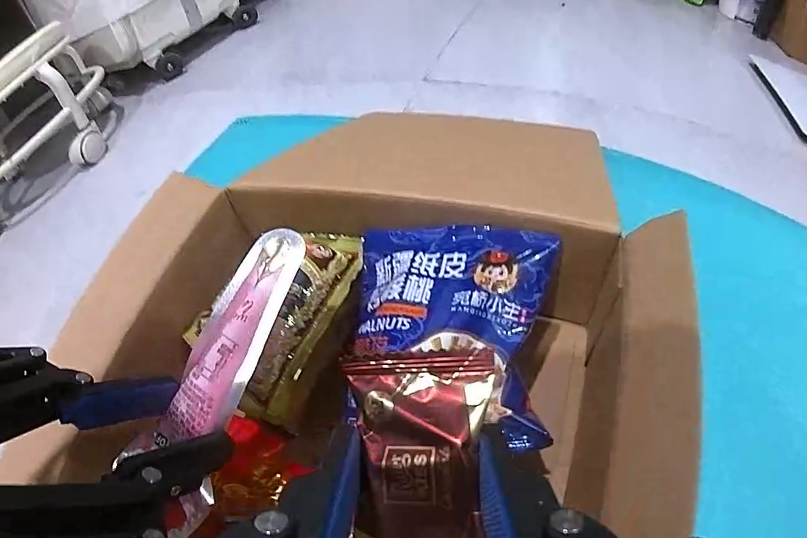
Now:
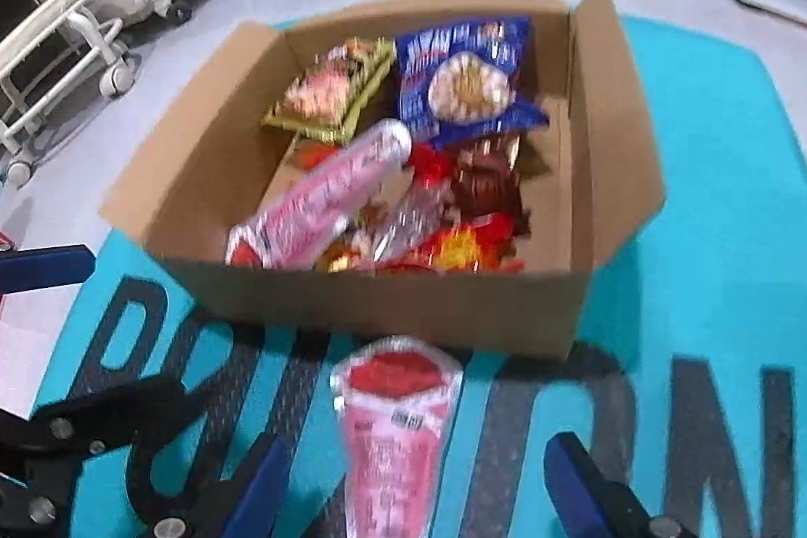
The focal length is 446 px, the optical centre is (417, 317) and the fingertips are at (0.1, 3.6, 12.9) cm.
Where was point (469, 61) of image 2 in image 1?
[459, 333]
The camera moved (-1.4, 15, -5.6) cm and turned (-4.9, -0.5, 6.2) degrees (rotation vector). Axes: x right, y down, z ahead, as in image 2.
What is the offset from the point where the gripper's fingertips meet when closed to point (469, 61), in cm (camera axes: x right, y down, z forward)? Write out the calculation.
Match in image 1: (459, 333)
Lens distortion: too large to triangulate
Depth by eye ≈ 24.7 cm
Right of the camera ≈ 3.3 cm
Down from the camera ≈ -16.1 cm
From the fingertips = (right, down, depth) − fingertips = (3.3, -16.1, 24.7) − (0.1, 3.6, 12.9) = (3.2, -19.7, 11.8) cm
Is that point where the fingertips would close? no
